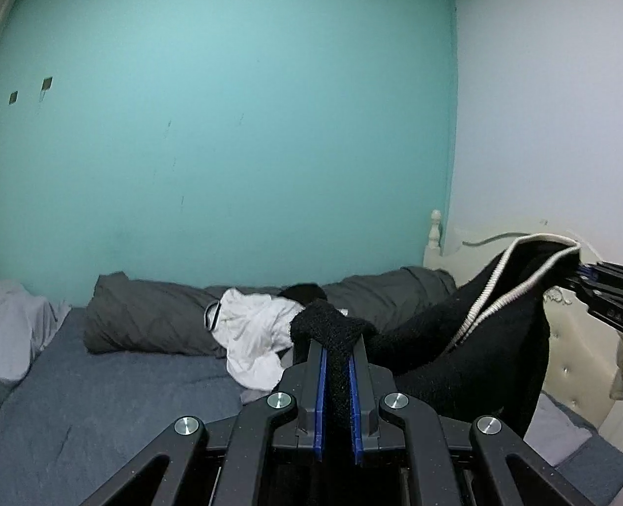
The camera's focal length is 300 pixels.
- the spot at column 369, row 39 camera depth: 126.4 centimetres
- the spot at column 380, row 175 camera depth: 147.2 centimetres
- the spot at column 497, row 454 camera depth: 5.0 centimetres
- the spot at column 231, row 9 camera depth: 107.9 centimetres
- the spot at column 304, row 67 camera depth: 124.7 centimetres
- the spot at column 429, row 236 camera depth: 160.7 centimetres
